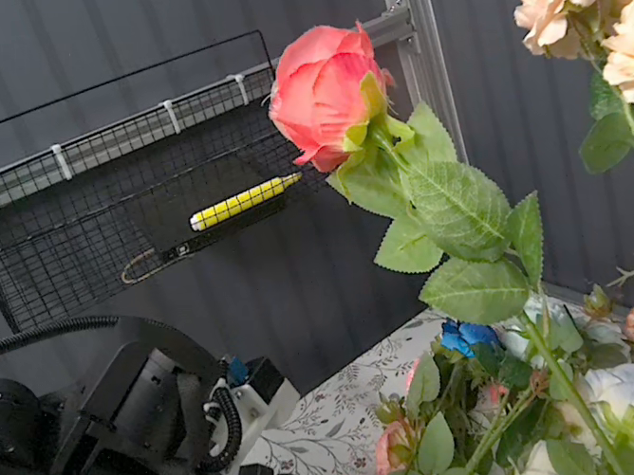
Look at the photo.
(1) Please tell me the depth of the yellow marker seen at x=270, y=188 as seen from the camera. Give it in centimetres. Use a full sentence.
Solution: From where the picture was taken, the yellow marker seen at x=270, y=188 is about 65.3 centimetres away.
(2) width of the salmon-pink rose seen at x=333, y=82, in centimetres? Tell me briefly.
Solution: The salmon-pink rose seen at x=333, y=82 measures 6.0 centimetres across.
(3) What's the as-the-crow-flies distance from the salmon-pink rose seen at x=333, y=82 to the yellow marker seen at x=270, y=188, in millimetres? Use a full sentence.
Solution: The straight-line distance between the salmon-pink rose seen at x=333, y=82 and the yellow marker seen at x=270, y=188 is 340 millimetres.
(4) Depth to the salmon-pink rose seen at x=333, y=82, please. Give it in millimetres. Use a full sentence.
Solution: The z-distance from the camera to the salmon-pink rose seen at x=333, y=82 is 326 millimetres.
